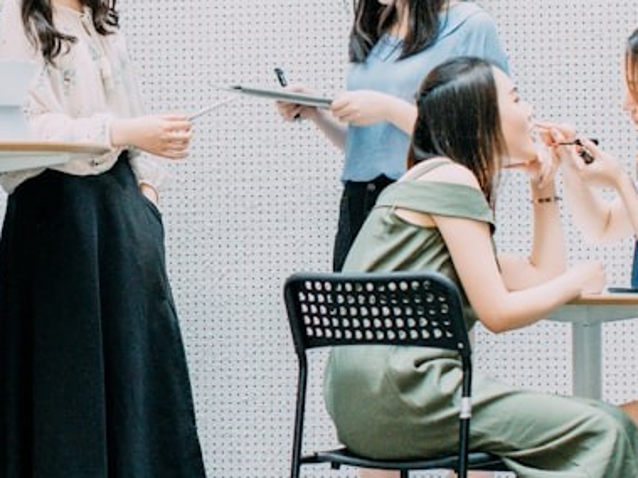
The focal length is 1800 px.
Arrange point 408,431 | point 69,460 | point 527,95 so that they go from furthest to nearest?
point 527,95 > point 69,460 > point 408,431

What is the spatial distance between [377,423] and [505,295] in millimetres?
309

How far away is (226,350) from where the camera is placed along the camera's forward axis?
444cm

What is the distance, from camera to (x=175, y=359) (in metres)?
3.77

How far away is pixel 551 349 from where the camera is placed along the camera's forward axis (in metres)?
4.44

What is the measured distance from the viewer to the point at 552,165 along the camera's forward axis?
134 inches

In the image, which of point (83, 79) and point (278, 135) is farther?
point (278, 135)

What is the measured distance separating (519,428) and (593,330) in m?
0.49

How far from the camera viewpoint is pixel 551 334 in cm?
444

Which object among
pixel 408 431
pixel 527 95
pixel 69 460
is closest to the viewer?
pixel 408 431

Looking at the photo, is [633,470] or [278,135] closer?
[633,470]

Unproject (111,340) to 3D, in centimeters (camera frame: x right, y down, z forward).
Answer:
(-42, 21, 366)

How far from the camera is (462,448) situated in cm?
293

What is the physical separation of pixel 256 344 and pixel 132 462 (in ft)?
2.79

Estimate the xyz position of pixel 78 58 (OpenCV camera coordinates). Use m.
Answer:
(-0.49, -0.37, 3.65)

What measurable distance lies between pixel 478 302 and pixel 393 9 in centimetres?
108

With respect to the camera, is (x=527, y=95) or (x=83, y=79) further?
(x=527, y=95)

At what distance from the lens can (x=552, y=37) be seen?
4.42 m

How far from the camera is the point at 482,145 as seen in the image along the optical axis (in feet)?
10.4

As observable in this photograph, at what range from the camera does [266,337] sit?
4445 mm

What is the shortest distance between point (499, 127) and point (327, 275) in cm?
51

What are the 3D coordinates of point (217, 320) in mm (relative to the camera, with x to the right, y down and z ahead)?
(-249, 201, 4444)

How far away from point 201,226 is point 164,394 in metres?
0.78
